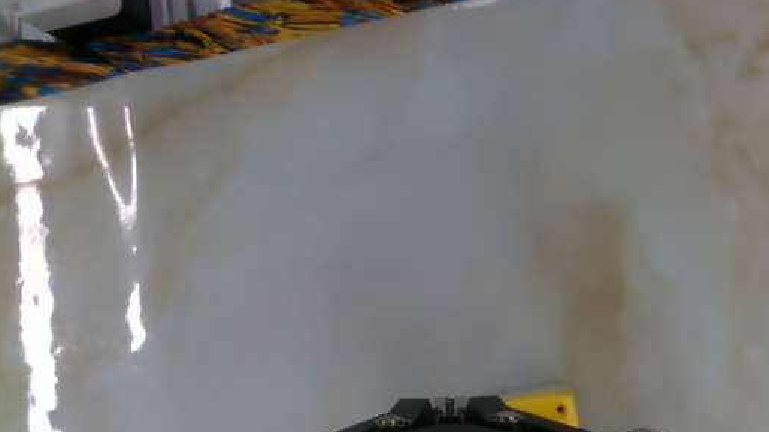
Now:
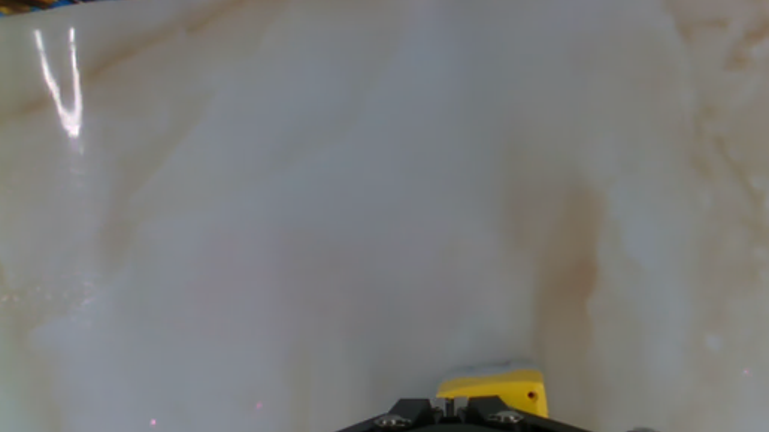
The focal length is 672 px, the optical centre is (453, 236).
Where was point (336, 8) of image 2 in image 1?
[357, 57]
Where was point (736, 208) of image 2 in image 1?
[765, 217]
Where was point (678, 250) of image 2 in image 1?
[708, 263]
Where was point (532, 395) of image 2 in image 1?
[561, 409]
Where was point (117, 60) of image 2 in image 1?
[162, 121]
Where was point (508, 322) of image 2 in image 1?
[538, 346]
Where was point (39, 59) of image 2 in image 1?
[90, 127]
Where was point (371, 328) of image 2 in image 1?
[402, 359]
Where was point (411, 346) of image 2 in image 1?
[443, 375]
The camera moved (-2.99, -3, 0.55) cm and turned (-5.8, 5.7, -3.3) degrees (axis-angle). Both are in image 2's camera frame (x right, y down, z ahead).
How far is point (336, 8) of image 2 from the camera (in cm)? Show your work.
In image 1: (357, 57)
Lens distortion: small
Without the rotation = (357, 57) rotated by (5.8, -5.7, 3.3) degrees = (296, -30)
Parallax in x = 296 − 336 = -40 px
Pixels from centre = 296 − 453 = -157 px
Depth = (focal length × move right − pixels from centre × move ahead) / parallax = (672 × (-2.99) − (-157) × 0.55) / (-40) = (-2009.28 − (-86.35)) / (-40) = -1922.93 / (-40) = 48.1 cm
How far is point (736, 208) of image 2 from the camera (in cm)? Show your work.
In image 1: (765, 217)
Lens distortion: small
Without the rotation = (765, 217) rotated by (5.8, -5.7, 3.3) degrees = (691, 166)
Parallax in x = 691 − 736 = -45 px
Pixels from centre = 691 − 453 = 238 px
Depth = (focal length × move right − pixels from centre × move ahead) / parallax = (672 × (-2.99) − 238 × 0.55) / (-45) = (-2009.28 − 130.9) / (-45) = -2140.18 / (-45) = 47.6 cm
